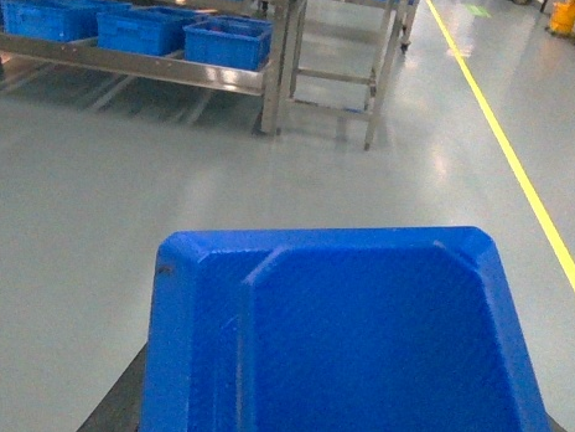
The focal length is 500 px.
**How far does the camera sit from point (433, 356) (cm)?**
The camera sees point (433, 356) at a depth of 6.6cm.

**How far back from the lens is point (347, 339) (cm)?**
The depth of point (347, 339) is 6.5cm.

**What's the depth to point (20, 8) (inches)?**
Relative to the camera, point (20, 8) sits at a depth of 88.6in.

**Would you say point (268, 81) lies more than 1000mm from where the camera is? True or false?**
true

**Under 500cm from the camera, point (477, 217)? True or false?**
true

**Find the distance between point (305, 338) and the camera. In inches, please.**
The camera sees point (305, 338) at a depth of 2.5in.

